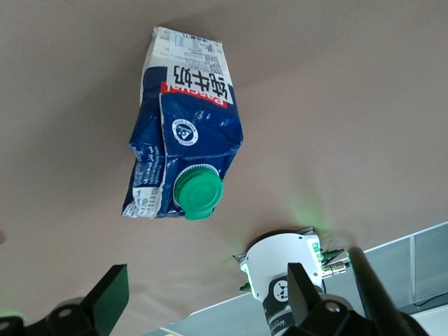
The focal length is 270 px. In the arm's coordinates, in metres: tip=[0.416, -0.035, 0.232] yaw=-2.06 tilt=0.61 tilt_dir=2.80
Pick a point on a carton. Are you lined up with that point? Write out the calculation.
Carton: pixel (185, 133)
Where the gripper would land if lowered straight down: (194, 93)
Offset right in the picture ≈ -0.008 m
Offset up in the picture ≈ 0.062 m (measured in the arm's xy plane; from this camera angle, the point appears below the landing spot)
Picture right, in the arm's axes = (cos(yaw), sin(yaw)) = (cos(-2.06), sin(-2.06)) = (-0.470, -0.883)
Picture up, in the arm's axes = (-sin(yaw), cos(yaw)) = (0.883, -0.470)
Move = offset right · picture right + offset up · picture up = -0.008 · (-0.470, -0.883) + 0.062 · (0.883, -0.470) = (0.059, -0.022) m
Target = tip + move = (0.416, -0.035) + (0.059, -0.022) = (0.475, -0.057) m
Distance to move = √(0.059² + (-0.022)²) = 0.063 m
Lined up (within 0.02 m)? 0.063 ≥ 0.02, so no
